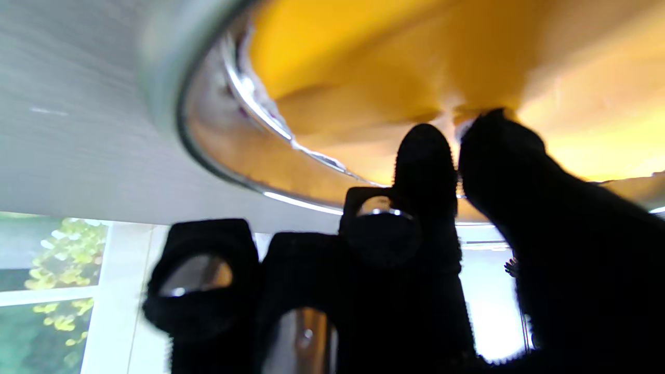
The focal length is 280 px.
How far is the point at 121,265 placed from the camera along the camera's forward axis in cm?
33.1

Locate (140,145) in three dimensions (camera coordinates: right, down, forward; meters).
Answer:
(-0.076, -0.015, 0.107)

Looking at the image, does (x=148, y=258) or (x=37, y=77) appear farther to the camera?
(x=148, y=258)

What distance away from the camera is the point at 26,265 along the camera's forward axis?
0.266 meters

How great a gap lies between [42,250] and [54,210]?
0.066 meters

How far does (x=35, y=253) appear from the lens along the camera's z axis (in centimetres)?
27.2

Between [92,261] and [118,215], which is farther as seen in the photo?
[92,261]

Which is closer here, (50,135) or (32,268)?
(50,135)

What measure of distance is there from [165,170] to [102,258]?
0.880 ft

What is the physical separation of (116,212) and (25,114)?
0.731 feet

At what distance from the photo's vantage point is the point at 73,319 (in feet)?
0.956

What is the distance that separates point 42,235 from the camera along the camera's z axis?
27.7cm

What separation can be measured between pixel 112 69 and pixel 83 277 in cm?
35.1

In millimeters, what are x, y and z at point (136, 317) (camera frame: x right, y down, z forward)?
(-245, 161, 340)

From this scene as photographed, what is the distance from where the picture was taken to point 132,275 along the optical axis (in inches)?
13.39

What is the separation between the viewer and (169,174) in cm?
15.0

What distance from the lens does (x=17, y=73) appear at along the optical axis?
6.4 centimetres

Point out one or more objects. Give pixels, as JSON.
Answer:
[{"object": "tray", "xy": [218, 155]}, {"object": "small pale cotton ball", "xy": [460, 126]}]
